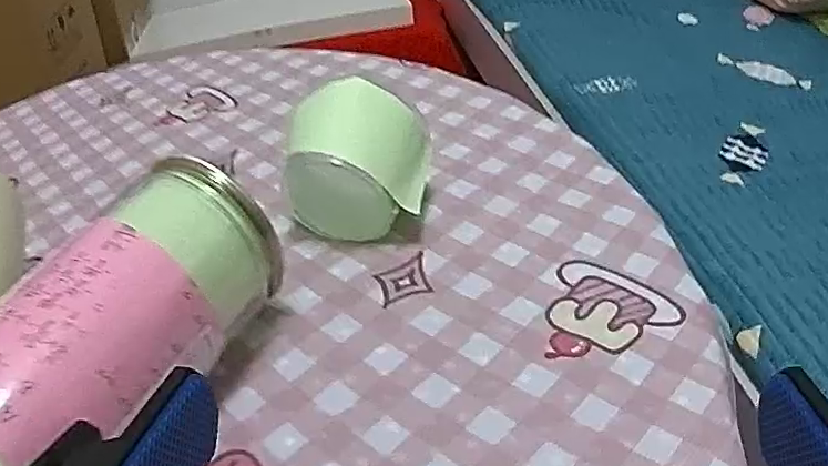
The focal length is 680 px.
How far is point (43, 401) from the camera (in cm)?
14.9
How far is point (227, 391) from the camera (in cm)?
22.5
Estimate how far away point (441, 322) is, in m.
0.253
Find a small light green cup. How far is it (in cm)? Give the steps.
Pixel: (360, 151)
Edge pixels: (350, 241), (365, 79)
Apparent size = √((365 - 350)² + (241 - 79)²) = 163 px
True size ≈ 6.9 cm
Distance from the camera = focal length × true size / apparent size = 680 × 6.9 / 163 = 28.8 cm
